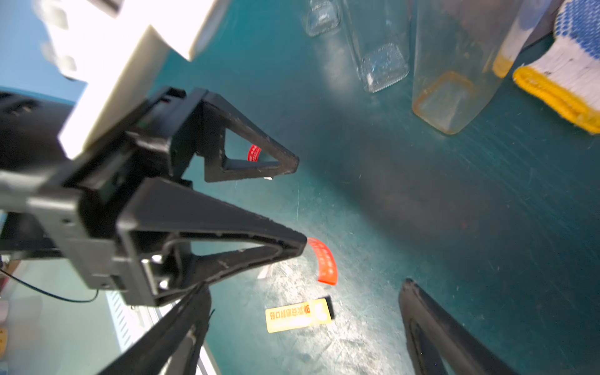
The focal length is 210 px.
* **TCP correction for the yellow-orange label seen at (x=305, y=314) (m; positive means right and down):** (0.00, 0.14)
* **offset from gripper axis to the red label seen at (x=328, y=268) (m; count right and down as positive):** (0.03, 0.10)
